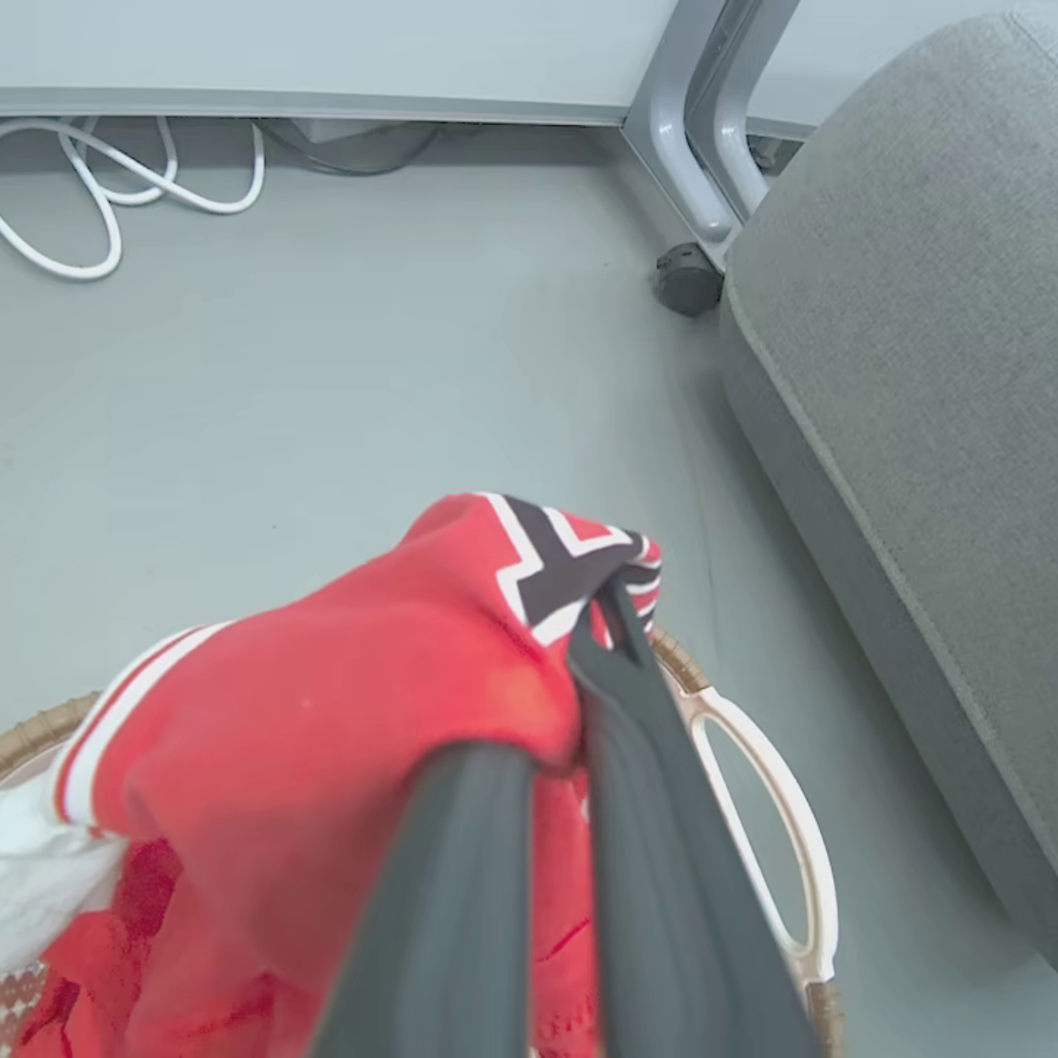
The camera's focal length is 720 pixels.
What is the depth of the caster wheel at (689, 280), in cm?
63.0
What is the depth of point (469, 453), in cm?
51.3
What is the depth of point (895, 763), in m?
0.510
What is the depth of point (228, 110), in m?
0.502
